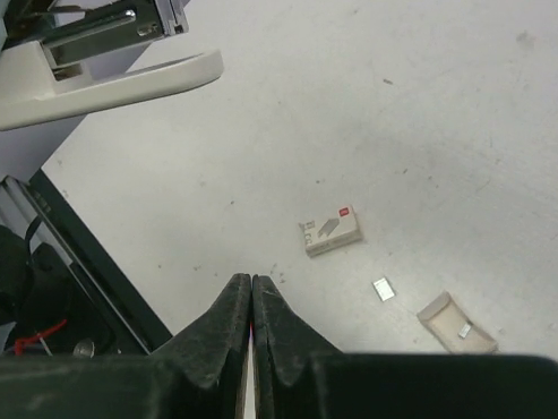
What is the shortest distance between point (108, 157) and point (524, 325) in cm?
52.8

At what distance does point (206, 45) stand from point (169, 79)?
53.0cm

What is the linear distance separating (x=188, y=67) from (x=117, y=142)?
517 millimetres

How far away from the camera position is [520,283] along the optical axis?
0.341m

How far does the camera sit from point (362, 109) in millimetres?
475

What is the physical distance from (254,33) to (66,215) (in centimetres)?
35.3

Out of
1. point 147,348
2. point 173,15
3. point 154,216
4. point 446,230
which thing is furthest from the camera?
point 154,216

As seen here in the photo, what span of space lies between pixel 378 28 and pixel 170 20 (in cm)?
43.0

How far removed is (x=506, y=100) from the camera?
0.415 metres

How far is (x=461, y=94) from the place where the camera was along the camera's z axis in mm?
436

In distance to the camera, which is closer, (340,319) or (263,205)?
(340,319)

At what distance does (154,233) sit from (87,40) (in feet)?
1.257

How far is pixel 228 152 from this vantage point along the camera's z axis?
0.524 meters

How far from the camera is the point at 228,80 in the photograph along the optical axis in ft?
1.907

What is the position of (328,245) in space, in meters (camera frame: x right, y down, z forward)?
(0.045, 0.033, 0.407)

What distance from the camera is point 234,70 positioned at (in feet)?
1.917

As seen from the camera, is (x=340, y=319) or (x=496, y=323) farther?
(x=340, y=319)

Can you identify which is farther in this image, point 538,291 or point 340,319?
point 340,319

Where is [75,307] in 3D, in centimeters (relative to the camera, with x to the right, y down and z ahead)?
(-23.6, 11.3, 50.0)

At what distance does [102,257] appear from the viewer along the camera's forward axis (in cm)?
53.0

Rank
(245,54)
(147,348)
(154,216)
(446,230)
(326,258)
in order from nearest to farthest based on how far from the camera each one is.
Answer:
(446,230) → (326,258) → (147,348) → (154,216) → (245,54)

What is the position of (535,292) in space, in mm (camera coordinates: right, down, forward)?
(190, 62, 334)

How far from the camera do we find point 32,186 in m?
0.657
